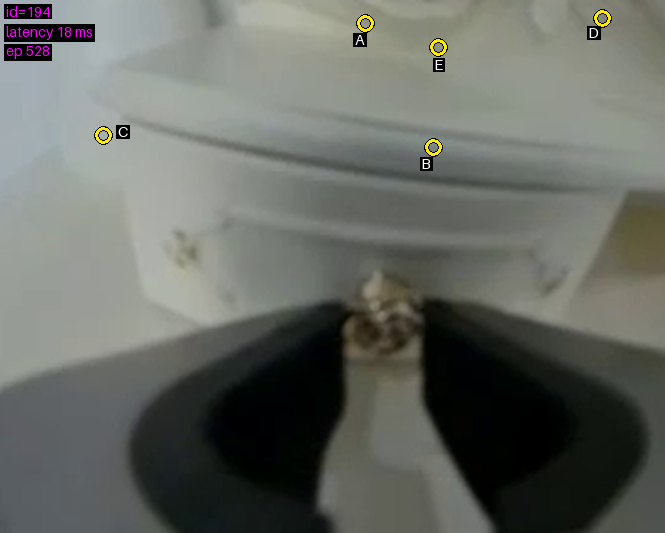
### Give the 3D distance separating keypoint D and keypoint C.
29.9 centimeters

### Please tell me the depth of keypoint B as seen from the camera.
8.4 centimeters

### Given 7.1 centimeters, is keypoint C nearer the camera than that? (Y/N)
N

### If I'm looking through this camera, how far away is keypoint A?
16.9 centimeters

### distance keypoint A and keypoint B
13.4 centimeters

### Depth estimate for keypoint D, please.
15.4 centimeters

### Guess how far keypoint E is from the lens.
17.7 centimeters

